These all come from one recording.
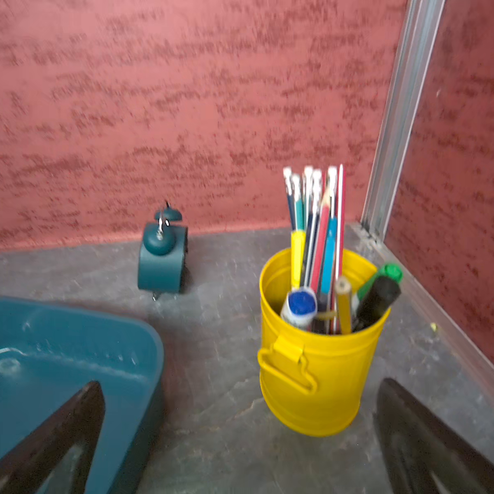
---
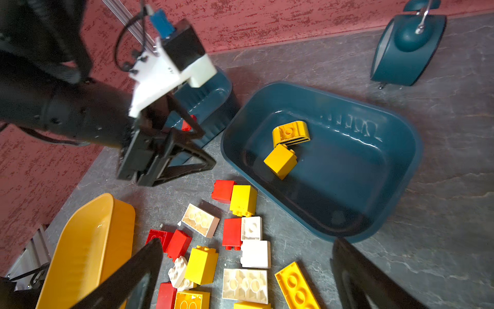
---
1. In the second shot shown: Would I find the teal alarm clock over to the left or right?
right
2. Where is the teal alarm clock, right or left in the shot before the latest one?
left
